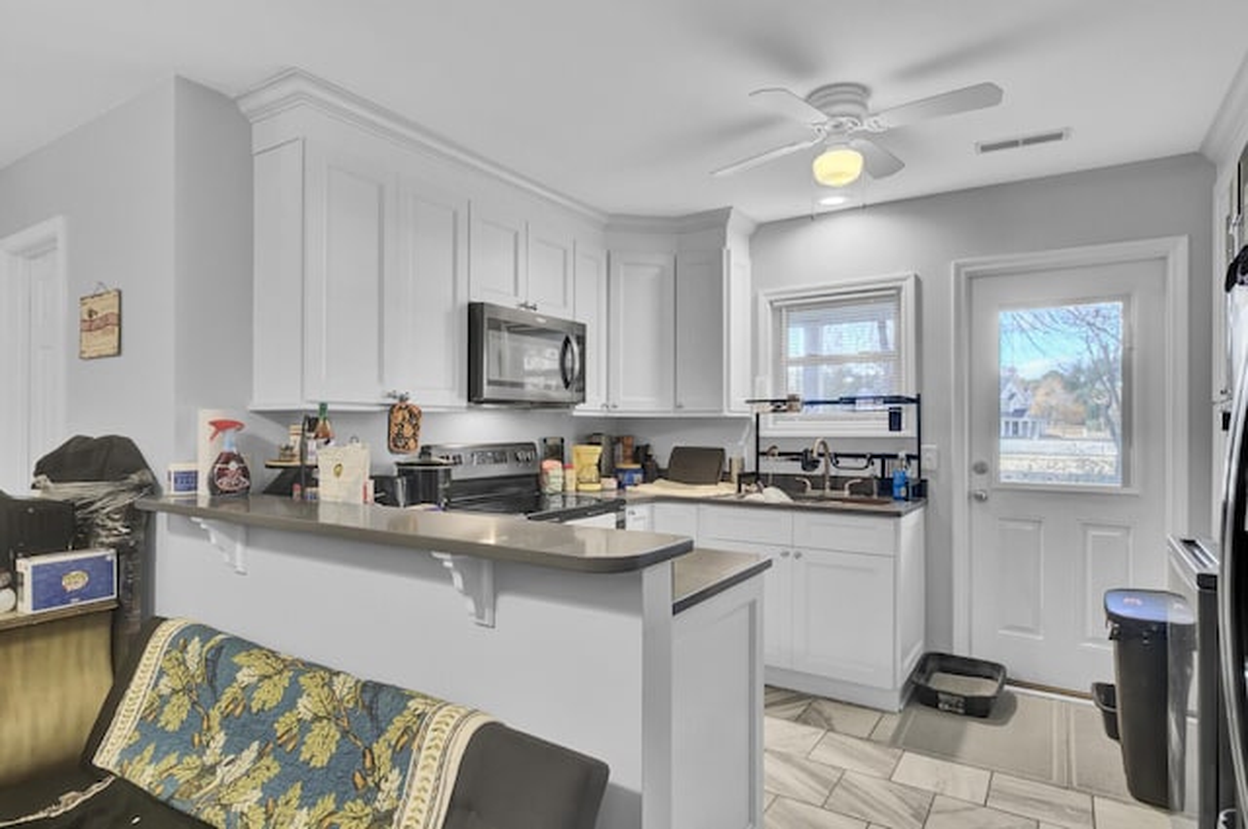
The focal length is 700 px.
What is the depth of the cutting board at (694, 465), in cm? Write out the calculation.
Opposite edges: (667, 464), (725, 466)
Real size ≈ 36.0 cm
Apparent size = √((725 - 667)² + (466 - 464)²) = 58 px
Distance = focal length · real size / apparent size = 700 · 36.0 / 58 = 434.5 cm
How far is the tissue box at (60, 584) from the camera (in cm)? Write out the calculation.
Opposite edges: (17, 587), (117, 573)
Real size ≈ 31.9 cm
Apparent size = √((117 - 17)² + (587 - 573)²) = 101 px
Distance = focal length · real size / apparent size = 700 · 31.9 / 101 = 221.1 cm
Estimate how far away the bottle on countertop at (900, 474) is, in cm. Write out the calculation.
Opposite edges: (900, 453), (900, 500)
Real size ≈ 25.0 cm
Apparent size = 500 - 453 = 47 px
Distance = focal length · real size / apparent size = 700 · 25.0 / 47 = 372.3 cm
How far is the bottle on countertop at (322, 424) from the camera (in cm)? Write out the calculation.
Opposite edges: (323, 402), (323, 446)
Real size ≈ 15.1 cm
Apparent size = 446 - 402 = 44 px
Distance = focal length · real size / apparent size = 700 · 15.1 / 44 = 240.2 cm
